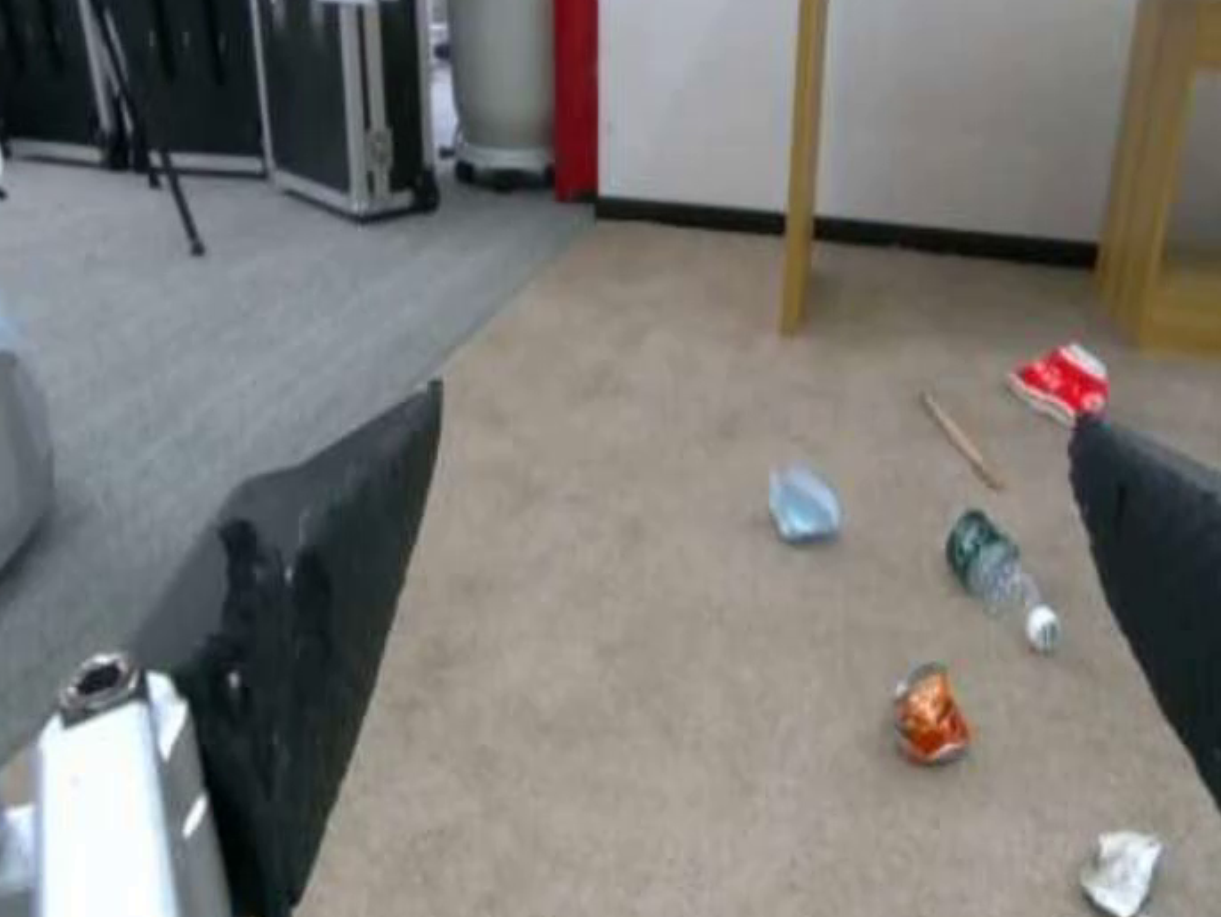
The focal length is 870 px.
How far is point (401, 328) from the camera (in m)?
1.642
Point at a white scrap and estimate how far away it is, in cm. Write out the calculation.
Pixel: (1125, 857)
Edge pixels: (1102, 908), (1139, 833)
Size in pixels = √((1139 - 1102)² + (908 - 833)²) = 84 px
Actual size ≈ 6.8 cm
Distance = focal length · actual size / size in pixels = 870 · 6.8 / 84 = 70.4 cm
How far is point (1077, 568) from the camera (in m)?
1.054
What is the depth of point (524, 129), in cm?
248.4
